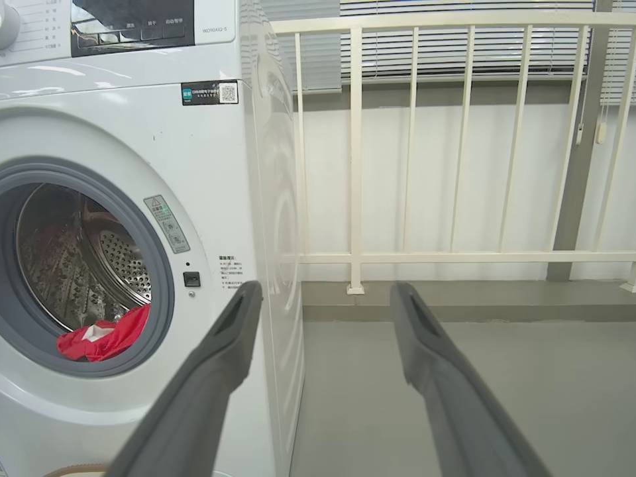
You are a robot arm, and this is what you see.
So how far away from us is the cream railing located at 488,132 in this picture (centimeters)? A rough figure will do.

117 cm

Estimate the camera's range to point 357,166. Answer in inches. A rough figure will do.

43 in

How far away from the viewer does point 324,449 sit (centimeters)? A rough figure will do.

67 cm

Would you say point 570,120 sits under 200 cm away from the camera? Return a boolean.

true

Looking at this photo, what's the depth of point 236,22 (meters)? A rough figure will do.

0.34 m

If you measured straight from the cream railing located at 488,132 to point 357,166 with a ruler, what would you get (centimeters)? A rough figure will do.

52 cm

